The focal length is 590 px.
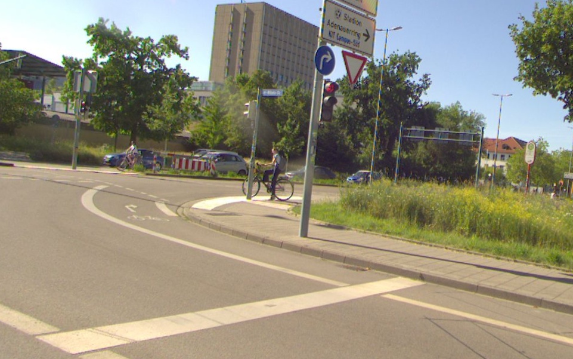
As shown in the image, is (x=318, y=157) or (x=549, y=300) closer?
(x=549, y=300)

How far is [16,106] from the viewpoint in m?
48.0

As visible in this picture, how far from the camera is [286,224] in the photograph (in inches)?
565

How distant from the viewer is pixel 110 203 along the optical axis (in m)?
15.8

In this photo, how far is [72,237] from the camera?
33.4 ft

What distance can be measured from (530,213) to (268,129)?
55.4 meters

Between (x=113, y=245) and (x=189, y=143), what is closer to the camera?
(x=113, y=245)

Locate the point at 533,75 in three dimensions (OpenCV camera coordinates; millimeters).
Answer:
(10977, -4439, 24920)

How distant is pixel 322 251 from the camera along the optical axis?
35.5ft

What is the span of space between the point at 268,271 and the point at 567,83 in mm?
19426

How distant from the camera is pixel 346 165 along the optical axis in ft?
257

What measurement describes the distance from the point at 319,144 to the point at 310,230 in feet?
220

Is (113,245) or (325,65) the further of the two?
(325,65)

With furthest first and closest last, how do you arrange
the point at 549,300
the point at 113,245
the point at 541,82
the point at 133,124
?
the point at 133,124, the point at 541,82, the point at 113,245, the point at 549,300

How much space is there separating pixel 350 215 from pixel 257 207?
3.47 meters

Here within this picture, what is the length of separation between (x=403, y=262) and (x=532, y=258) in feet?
9.97

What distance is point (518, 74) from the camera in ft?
82.5

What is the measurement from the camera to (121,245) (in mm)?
9802

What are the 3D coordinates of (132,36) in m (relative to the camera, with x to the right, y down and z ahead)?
(-13.30, -12.08, 54.27)

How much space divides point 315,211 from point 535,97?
16445 millimetres

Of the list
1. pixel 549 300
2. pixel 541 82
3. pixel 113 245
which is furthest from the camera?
pixel 541 82

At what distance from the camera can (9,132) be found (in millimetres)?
52447

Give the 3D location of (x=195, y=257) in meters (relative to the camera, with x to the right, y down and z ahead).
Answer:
(-1.37, 1.16, 9.43)
